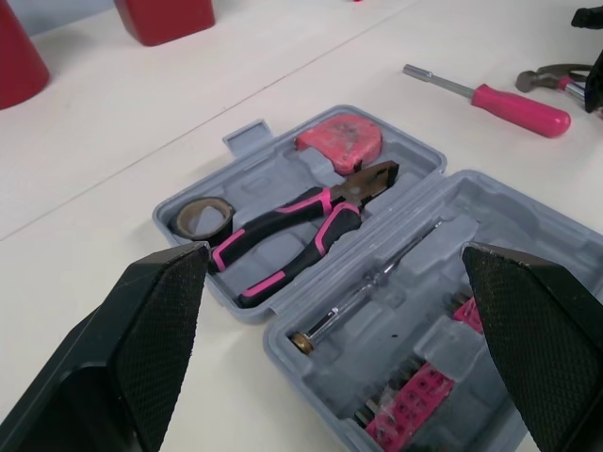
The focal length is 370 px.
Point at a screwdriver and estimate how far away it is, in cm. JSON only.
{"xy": [549, 121], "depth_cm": 31.7}
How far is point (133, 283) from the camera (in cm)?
6.9
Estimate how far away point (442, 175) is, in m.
0.272
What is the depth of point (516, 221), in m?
0.249
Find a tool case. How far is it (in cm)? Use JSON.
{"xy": [402, 324], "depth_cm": 20.8}
